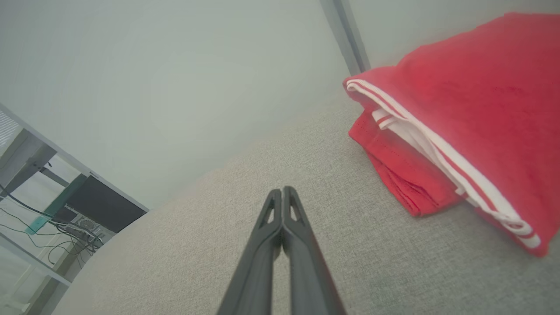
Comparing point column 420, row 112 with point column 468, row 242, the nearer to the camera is point column 468, row 242.
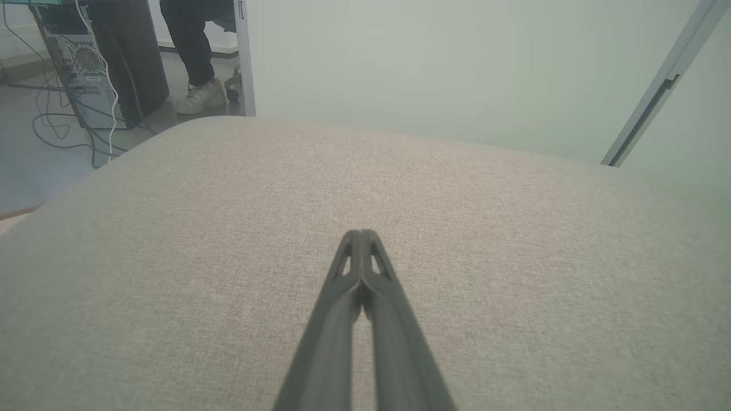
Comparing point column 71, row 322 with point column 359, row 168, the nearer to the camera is point column 71, row 322.
